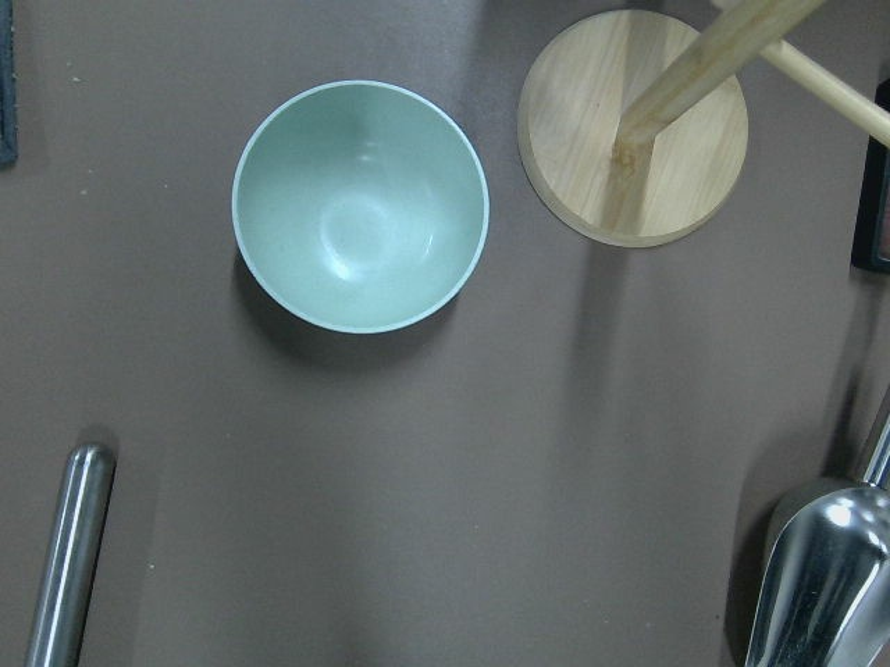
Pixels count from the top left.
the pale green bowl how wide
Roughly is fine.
13 cm

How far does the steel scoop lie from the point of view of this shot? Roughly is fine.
39 cm

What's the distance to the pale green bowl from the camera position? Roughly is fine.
38 cm

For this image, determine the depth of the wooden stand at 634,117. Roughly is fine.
38 cm

